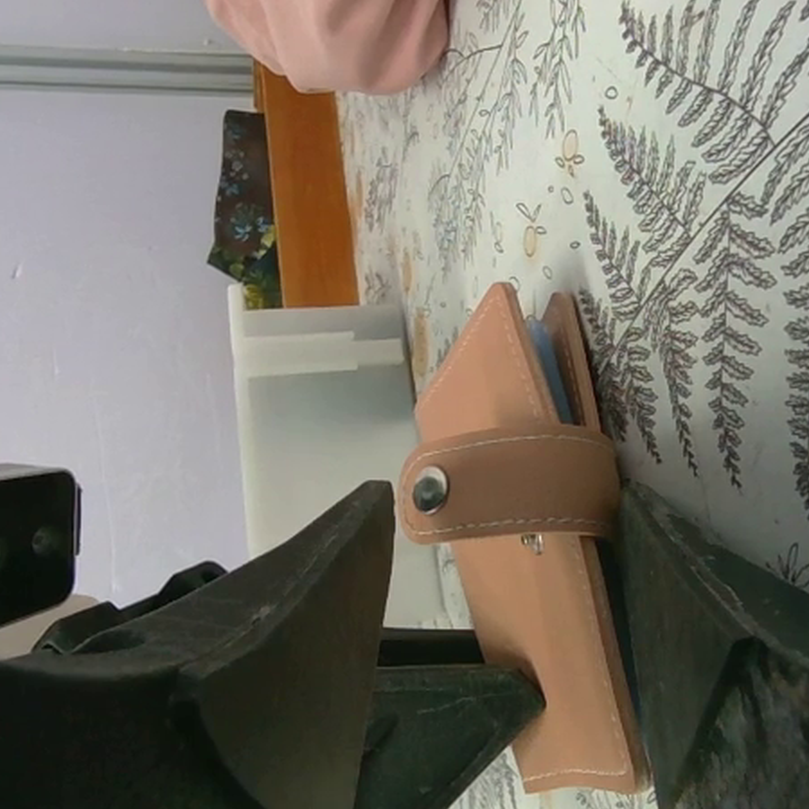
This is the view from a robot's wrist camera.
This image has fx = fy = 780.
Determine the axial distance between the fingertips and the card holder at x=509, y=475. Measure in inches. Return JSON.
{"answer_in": 0.2}
